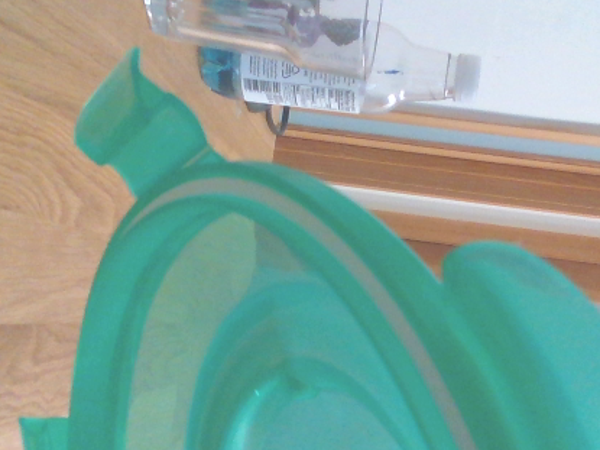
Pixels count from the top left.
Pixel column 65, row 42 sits 0.437 meters from the camera.
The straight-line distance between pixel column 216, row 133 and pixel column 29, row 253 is 0.314 meters.
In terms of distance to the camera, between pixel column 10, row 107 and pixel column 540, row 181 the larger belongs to pixel column 540, row 181.
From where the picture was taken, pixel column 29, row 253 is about 0.437 meters away.
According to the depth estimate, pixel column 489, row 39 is 1.111 meters from the camera.
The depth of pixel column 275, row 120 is 0.937 meters.
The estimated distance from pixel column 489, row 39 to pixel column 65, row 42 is 0.774 meters.
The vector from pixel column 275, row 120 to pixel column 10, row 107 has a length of 0.553 meters.
